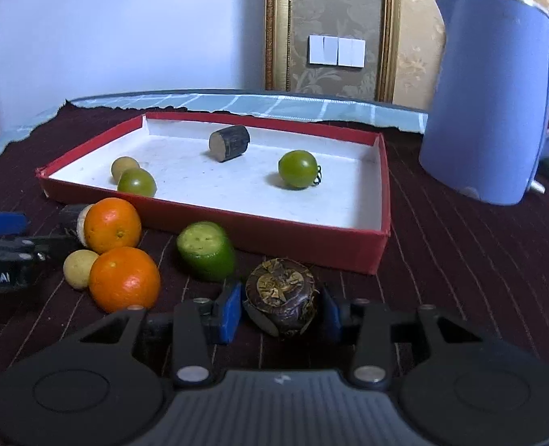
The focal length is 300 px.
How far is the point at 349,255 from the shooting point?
0.582 feet

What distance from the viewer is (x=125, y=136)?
0.35 metres

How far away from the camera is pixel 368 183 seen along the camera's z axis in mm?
275

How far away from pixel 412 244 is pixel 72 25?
1245mm

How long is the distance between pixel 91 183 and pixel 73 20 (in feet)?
3.26

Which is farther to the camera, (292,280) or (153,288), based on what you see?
(153,288)

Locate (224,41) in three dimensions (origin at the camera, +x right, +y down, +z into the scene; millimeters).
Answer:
(-163, -581, 838)

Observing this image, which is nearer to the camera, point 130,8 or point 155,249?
point 155,249

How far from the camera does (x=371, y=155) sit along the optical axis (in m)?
0.32

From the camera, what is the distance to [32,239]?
0.14 metres

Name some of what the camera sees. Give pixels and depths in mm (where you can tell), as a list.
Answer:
- short dark cylindrical stub (229,143): 300 mm
- small yellowish fruit (78,267): 159 mm
- cut green fruit (206,250): 171 mm
- dark maroon striped cloth (472,249): 201 mm
- small tan round fruit (123,165)
- white floor (348,199): 257 mm

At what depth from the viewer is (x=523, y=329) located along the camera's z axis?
134mm

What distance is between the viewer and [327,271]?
188 millimetres

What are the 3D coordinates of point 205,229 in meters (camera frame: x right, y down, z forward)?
(-0.041, 0.004, 0.179)

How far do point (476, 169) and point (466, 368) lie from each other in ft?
0.92

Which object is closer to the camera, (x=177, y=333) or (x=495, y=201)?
(x=177, y=333)

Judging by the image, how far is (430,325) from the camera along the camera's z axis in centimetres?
7.3

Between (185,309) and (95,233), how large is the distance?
0.13 metres
